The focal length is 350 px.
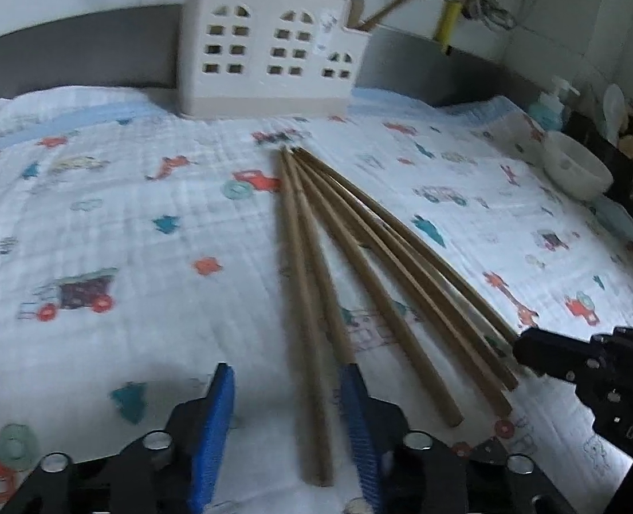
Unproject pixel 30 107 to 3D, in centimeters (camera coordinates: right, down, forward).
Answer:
(-28.5, -16.2, 24.8)

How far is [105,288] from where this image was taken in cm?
15.1

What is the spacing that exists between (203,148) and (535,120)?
0.519 meters

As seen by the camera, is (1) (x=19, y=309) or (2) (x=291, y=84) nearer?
(1) (x=19, y=309)

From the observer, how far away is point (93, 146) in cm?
24.6

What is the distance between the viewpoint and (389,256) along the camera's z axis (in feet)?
0.680

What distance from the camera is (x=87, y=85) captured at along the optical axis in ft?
0.971

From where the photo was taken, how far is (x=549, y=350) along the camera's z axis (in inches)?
5.98

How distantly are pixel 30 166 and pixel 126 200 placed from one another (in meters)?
0.118

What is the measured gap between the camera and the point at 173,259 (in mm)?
175

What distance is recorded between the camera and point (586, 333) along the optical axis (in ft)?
0.679

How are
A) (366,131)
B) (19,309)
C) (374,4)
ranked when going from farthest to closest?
(374,4)
(366,131)
(19,309)

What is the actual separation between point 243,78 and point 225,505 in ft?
1.080

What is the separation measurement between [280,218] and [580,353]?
18.9cm

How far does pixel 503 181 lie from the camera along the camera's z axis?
0.360m

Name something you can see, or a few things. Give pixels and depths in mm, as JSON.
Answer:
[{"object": "printed cloth", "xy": [54, 234], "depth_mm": 168}, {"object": "white bowl", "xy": [576, 165], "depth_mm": 374}, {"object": "white utensil holder", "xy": [268, 59], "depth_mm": 295}, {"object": "soap bottle", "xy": [551, 101], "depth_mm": 454}]

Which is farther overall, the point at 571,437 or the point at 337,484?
the point at 571,437

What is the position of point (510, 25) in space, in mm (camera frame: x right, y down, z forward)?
(319, -378, 414)
